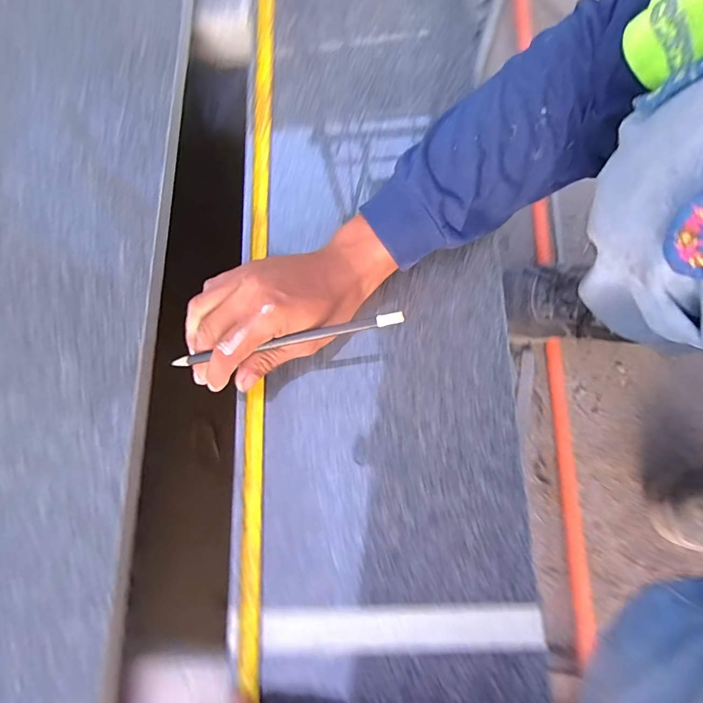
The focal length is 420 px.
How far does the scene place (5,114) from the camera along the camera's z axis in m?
0.390

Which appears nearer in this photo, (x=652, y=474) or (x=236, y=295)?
(x=236, y=295)

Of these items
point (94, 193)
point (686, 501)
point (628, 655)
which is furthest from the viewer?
point (686, 501)

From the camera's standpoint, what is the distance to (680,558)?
547mm

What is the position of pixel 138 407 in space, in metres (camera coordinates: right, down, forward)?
(-0.166, 0.044, 0.327)

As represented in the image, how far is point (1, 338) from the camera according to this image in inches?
13.72

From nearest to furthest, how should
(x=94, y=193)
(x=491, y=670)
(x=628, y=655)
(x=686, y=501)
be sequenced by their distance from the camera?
(x=628, y=655) < (x=491, y=670) < (x=94, y=193) < (x=686, y=501)

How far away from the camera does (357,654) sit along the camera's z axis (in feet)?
0.960

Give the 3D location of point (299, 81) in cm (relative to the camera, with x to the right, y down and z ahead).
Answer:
(-5.0, -26.0, 40.2)

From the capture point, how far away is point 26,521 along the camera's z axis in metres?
0.311

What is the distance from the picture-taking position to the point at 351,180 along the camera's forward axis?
392 millimetres

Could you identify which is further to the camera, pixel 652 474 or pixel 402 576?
pixel 652 474

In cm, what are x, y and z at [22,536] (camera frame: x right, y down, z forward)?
(-24.3, 13.7, 30.9)

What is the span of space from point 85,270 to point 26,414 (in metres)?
0.125

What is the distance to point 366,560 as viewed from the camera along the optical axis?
1.006ft

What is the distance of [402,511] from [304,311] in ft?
0.544

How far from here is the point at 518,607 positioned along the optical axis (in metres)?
0.290

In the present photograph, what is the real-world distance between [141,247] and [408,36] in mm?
320

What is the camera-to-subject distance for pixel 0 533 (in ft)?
1.018

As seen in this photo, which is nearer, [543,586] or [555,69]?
[555,69]

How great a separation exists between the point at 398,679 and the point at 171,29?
59.8 centimetres

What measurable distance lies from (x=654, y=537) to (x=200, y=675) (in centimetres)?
57.1

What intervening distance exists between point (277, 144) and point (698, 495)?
62.7cm
